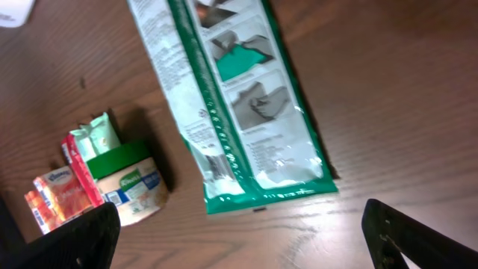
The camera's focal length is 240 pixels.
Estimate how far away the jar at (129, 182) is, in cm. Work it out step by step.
True span ≈ 8.1 cm
Edge pixels: (113, 149), (146, 217)
Apparent span = √((146 - 113)² + (217 - 149)²) = 76 px
Distance = focal length × true span / apparent span = 240 × 8.1 / 76 = 25.6 cm
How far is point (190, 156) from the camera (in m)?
0.283
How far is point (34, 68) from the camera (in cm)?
36.2
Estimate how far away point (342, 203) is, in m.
0.223
